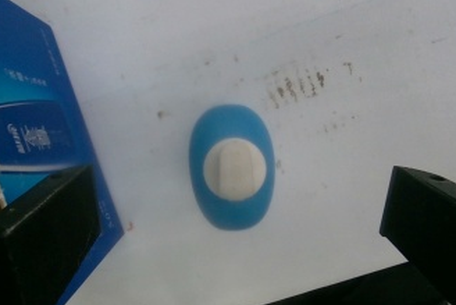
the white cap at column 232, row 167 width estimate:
3.1 cm
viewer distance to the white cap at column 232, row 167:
14.7 cm
